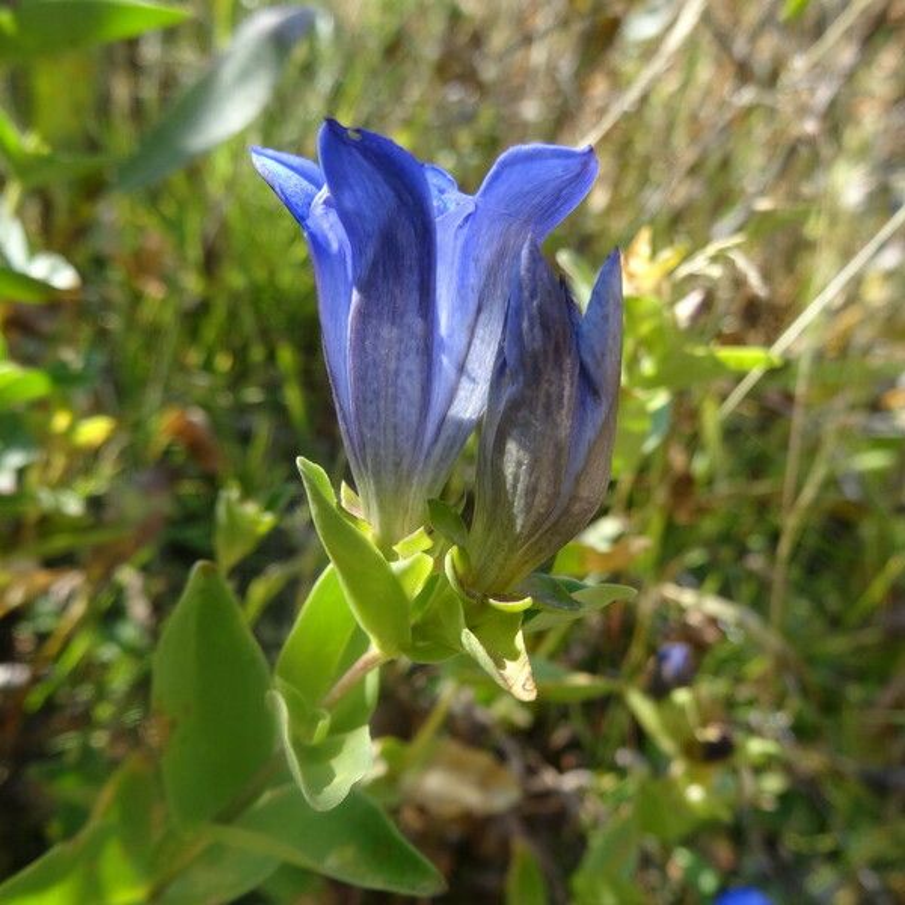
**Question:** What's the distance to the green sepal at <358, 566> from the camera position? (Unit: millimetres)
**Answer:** 146

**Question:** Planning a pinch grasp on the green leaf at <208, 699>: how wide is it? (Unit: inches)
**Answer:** 0.5

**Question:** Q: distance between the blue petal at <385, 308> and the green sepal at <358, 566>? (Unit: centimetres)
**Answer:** 2.2

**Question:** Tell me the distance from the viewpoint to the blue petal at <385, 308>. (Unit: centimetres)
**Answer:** 14.7

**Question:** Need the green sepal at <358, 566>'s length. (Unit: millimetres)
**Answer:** 18

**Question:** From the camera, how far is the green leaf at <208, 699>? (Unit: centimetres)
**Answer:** 18.1

